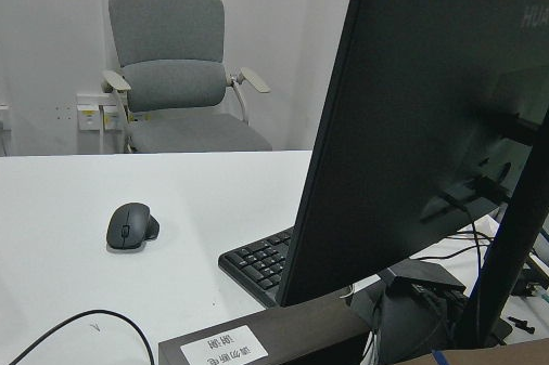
[request] Is it the mouse or the black monitor that's farther from the camera?
Options: the black monitor | the mouse
[reply] the mouse
[request] How much jaw opening does the mouse require?
Options: 3.0 in | 13.6 in | 8.2 in | 5.0 in
[reply] 3.0 in
